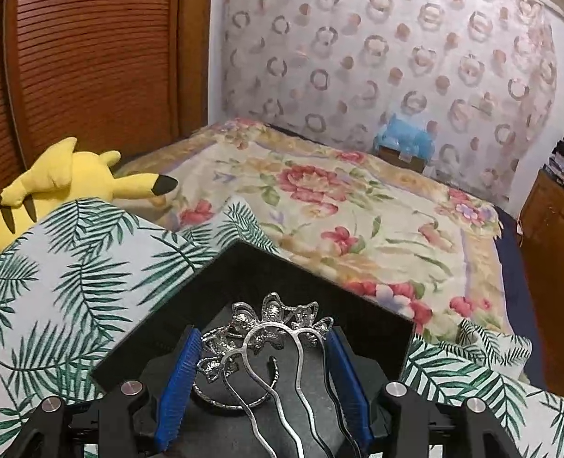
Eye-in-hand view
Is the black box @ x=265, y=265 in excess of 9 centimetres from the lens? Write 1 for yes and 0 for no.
1
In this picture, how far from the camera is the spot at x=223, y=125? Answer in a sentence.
Along the camera's viewing axis, the spot at x=223, y=125 is 128.9 centimetres out.
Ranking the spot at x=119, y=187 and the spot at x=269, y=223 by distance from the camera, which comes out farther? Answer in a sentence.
Seen from the camera, of the spot at x=119, y=187 and the spot at x=269, y=223 the further one is the spot at x=269, y=223.
